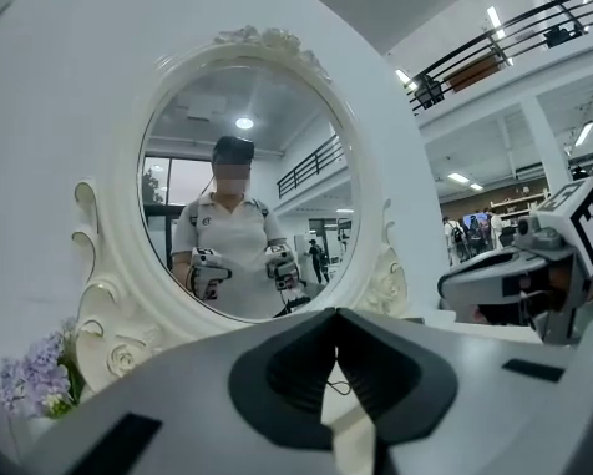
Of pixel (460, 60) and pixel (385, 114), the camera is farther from pixel (460, 60).
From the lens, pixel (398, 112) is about 65.7cm away.
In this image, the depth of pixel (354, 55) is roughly 52.9cm.
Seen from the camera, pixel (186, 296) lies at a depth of 24.9cm.
